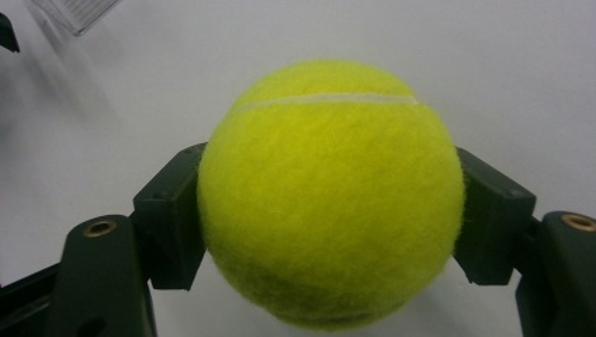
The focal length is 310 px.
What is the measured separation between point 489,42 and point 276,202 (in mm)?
180

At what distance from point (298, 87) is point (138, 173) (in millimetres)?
178

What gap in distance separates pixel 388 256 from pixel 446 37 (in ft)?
0.560

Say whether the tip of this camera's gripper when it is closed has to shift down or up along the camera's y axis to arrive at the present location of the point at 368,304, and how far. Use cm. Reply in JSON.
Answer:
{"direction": "down", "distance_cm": 2.1}

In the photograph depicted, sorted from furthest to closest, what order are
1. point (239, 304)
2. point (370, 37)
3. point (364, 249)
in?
point (370, 37) → point (239, 304) → point (364, 249)

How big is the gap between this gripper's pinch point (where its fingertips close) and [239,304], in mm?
85

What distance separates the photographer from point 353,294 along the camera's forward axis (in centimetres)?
6.3

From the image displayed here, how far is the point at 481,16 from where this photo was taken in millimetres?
181

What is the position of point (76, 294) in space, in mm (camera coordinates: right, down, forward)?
(-39, 22, 53)

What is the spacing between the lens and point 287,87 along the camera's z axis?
6.9 cm

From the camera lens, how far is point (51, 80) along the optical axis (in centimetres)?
27.3

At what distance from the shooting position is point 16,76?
0.951 feet

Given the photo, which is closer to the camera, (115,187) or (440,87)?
(440,87)

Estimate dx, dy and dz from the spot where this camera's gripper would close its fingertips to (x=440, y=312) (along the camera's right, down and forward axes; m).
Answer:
(0.055, 0.056, 0.022)

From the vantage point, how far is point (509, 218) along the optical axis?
7.3 cm

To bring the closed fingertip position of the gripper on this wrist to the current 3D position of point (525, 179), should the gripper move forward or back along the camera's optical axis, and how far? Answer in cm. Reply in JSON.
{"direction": "forward", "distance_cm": 3.3}

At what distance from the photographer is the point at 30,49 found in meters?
0.299

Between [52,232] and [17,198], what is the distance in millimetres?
54

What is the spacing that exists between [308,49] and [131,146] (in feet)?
0.468

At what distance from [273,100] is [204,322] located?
0.139 meters

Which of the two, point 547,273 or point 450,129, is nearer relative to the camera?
point 547,273

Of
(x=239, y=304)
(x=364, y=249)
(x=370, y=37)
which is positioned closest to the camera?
(x=364, y=249)

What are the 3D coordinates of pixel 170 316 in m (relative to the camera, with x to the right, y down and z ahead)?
(-0.069, 0.080, 0.165)

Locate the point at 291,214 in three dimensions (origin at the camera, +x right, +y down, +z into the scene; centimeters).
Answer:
(-0.1, 0.9, 6.0)

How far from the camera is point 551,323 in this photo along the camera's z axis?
0.062m

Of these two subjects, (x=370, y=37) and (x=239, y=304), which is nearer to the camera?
(x=239, y=304)

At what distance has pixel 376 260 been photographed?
6.1cm
